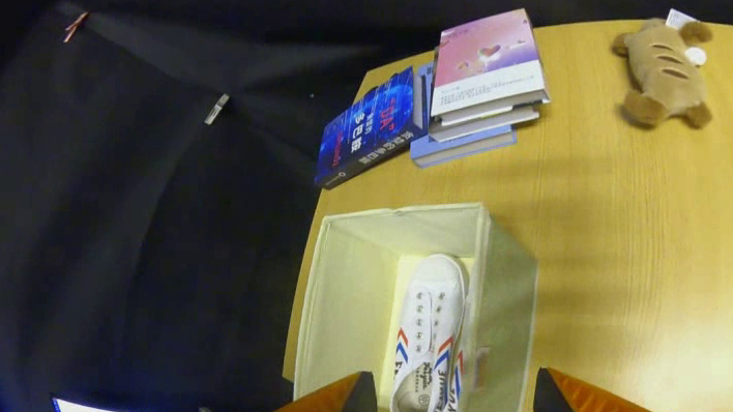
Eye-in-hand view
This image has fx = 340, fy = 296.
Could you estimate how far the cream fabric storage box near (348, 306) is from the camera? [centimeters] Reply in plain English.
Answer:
40 cm.
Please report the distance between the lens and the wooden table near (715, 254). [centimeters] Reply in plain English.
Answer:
Estimated at 21 cm.
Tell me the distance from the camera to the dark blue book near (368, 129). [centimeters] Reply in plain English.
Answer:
Around 60 cm.
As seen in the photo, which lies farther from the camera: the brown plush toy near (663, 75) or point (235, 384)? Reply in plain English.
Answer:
The farther one is point (235, 384).
